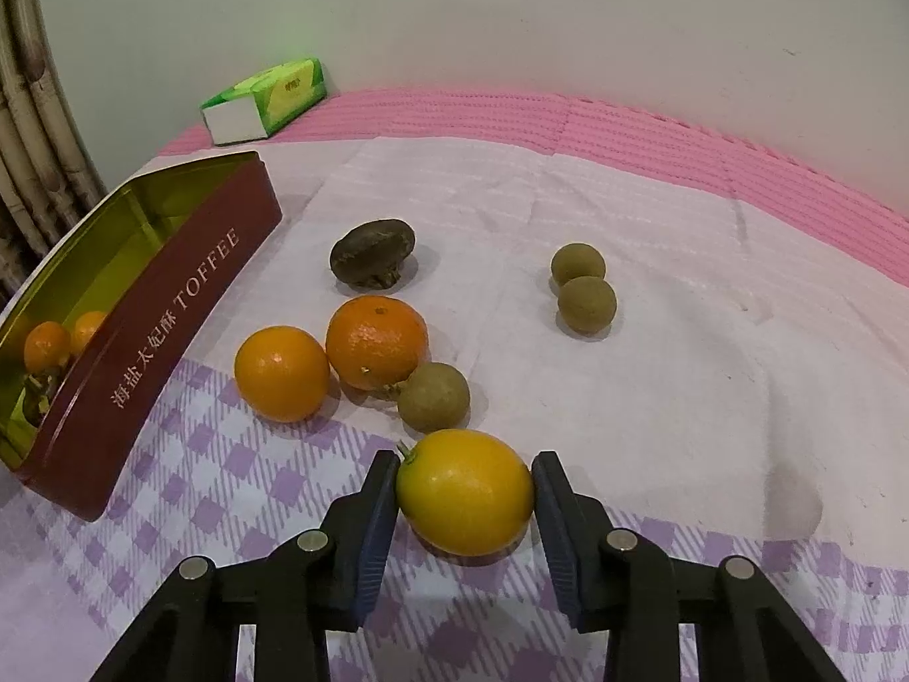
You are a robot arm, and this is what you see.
Question: With respect to the picture, does the dark wrinkled fruit at <372, 254> head down or up to reach the small brown-green fruit at <434, 396>? Answer in JSON.
Answer: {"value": "down"}

Question: In the camera view, which way is the orange at <376, 342> from the checked cloth at <667, 372>: left or right? Answer in JSON.
Answer: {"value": "left"}

Question: Relative to the dark wrinkled fruit at <372, 254>, is the tin at <155, 333> on the left or the right in the image? Answer in JSON.
Answer: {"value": "left"}

Question: Determine whether the yellow-orange fruit at <464, 492> is down or up from the tin at <155, 333> in the image. Answer in JSON.
Answer: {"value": "down"}

Question: What is the camera-frame offset (left/right, up/down, forward/back) of the checked cloth at <667, 372> relative to the yellow-orange fruit at <464, 492>? Report lengths in centimeters. Round it. Count left and up and forward as positive. Answer in JSON.
Answer: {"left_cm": -9, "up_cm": 3, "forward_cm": 6}

